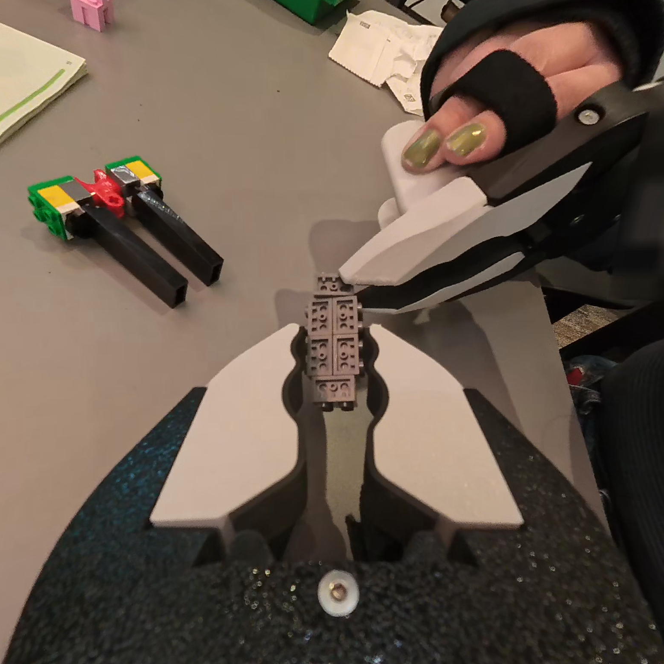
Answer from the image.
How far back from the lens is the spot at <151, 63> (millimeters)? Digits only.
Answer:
254
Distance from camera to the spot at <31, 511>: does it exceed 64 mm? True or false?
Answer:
True
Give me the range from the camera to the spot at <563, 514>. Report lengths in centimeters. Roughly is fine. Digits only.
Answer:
6
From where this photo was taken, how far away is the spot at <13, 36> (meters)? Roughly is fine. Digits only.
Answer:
0.21
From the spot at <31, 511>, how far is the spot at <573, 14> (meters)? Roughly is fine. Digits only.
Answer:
0.25
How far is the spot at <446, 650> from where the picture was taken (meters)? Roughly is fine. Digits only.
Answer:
0.04
